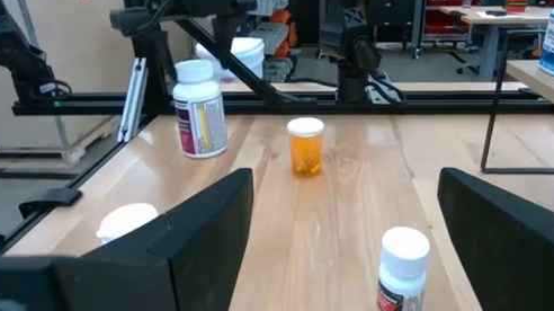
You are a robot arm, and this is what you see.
> Hey, if I nudge the gripper 60 cm forward, are the fingertips going to end up short of the white-capped medicine bottle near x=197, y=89? Return a boolean.
False
> Horizontal direction for moving the cap near x=404, y=241 to the white-capped medicine bottle? (left/right)
Left
> in the picture, is the cap near x=404, y=241 down or up relative to the white-capped medicine bottle?
Down
> If a person carried the white-capped medicine bottle to the cap near x=404, y=241, would they be moving it farther from the camera or closer to the camera?
Closer
